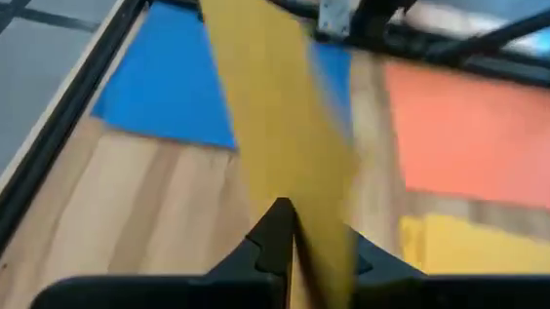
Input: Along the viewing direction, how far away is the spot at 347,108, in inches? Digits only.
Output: 17.6
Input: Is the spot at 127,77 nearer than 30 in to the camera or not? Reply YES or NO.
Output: YES
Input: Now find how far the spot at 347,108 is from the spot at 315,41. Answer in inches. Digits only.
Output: 5.5
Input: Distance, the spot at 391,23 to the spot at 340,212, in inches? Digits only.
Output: 22.0
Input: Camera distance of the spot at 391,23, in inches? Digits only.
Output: 21.6
